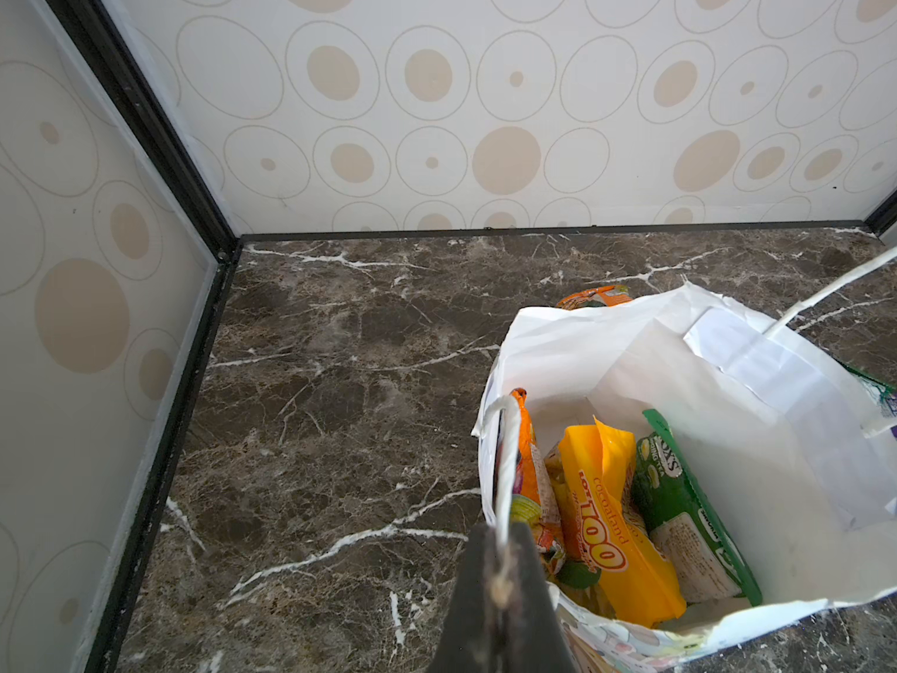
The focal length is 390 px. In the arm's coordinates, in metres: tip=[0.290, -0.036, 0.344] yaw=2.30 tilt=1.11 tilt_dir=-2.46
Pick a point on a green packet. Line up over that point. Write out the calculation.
Green packet: pixel (688, 535)
Going straight down, the gripper lands at: (465, 615)
Offset right in the image ≈ 0.151 m
Offset up in the image ≈ 0.035 m
Image right, in the arm's axes = (cos(yaw), sin(yaw)) = (cos(2.30), sin(2.30)) = (-0.666, 0.746)
Image up, in the arm's axes = (-sin(yaw), cos(yaw)) = (-0.746, -0.666)
Move = offset right · image right + offset up · image up = 0.151 · (-0.666, 0.746) + 0.035 · (-0.746, -0.666) = (-0.127, 0.089) m
Target = tip + move = (0.290, -0.036) + (-0.127, 0.089) = (0.163, 0.053) m
Length of the move = √((-0.127)² + 0.089²) = 0.155 m
Lined up to begin with (within 0.02 m)? 0.155 ≥ 0.02, so no
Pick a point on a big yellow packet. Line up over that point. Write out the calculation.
Big yellow packet: pixel (638, 583)
Going straight down, the gripper lands at: (465, 615)
Offset right in the image ≈ 0.107 m
Offset up in the image ≈ 0.009 m
Image right, in the arm's axes = (cos(yaw), sin(yaw)) = (cos(2.30), sin(2.30)) = (-0.666, 0.746)
Image up, in the arm's axes = (-sin(yaw), cos(yaw)) = (-0.746, -0.666)
Move = offset right · image right + offset up · image up = 0.107 · (-0.666, 0.746) + 0.009 · (-0.746, -0.666) = (-0.078, 0.074) m
Target = tip + move = (0.290, -0.036) + (-0.078, 0.074) = (0.212, 0.038) m
Length of the move = √((-0.078)² + 0.074²) = 0.108 m
Lined up to begin with (within 0.02 m)? 0.108 ≥ 0.02, so no
